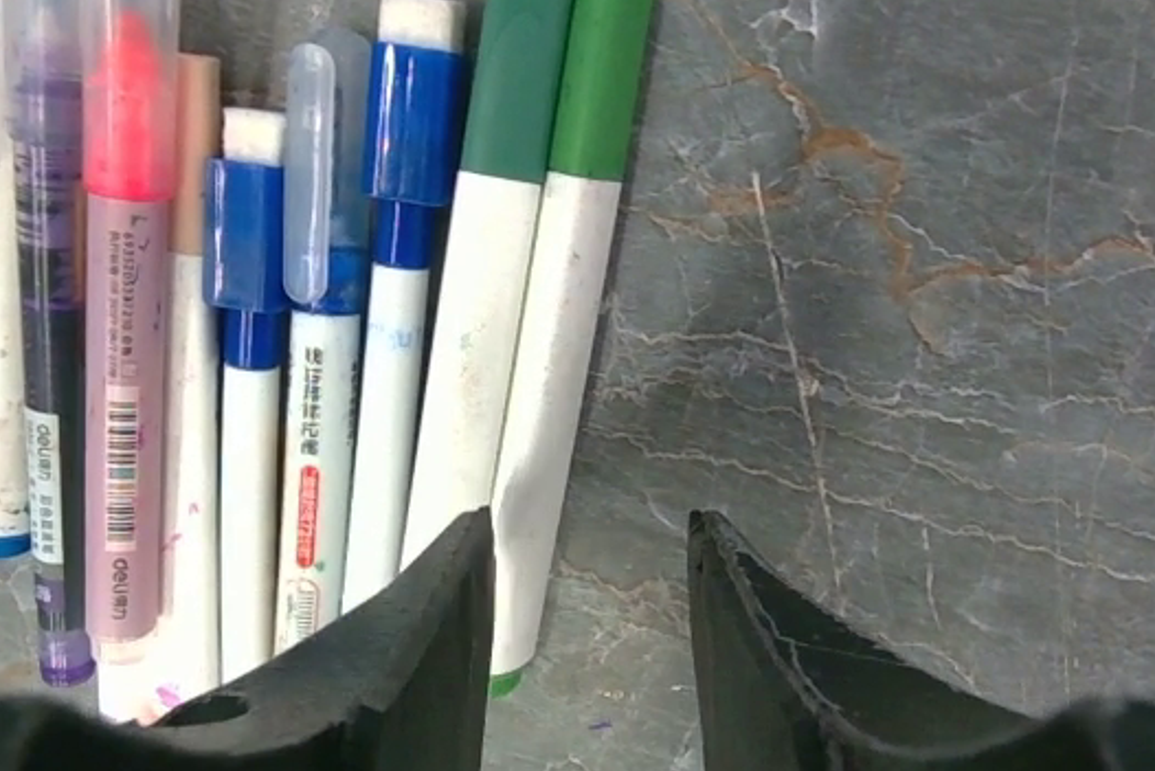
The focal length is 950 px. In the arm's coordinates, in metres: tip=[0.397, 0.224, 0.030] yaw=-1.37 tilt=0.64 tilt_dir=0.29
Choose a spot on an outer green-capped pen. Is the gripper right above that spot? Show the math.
Outer green-capped pen: pixel (565, 313)
Spot straight below the gripper: (599, 491)
Offset right in the image ~ -0.005 m
Offset up in the image ~ 0.032 m
Image right, in the arm's axes = (cos(yaw), sin(yaw)) = (cos(-1.37), sin(-1.37)) = (0.199, -0.980)
Image up, in the arm's axes = (-sin(yaw), cos(yaw)) = (0.980, 0.199)
Move = offset right * image right + offset up * image up = -0.005 * (0.199, -0.980) + 0.032 * (0.980, 0.199) = (0.030, 0.011) m
Target = tip + move = (0.397, 0.224) + (0.030, 0.011) = (0.427, 0.235) m
Distance to move = sqrt(0.030**2 + 0.011**2) = 0.032 m
Lined up (within 0.02 m)? 0.032 >= 0.02, so no
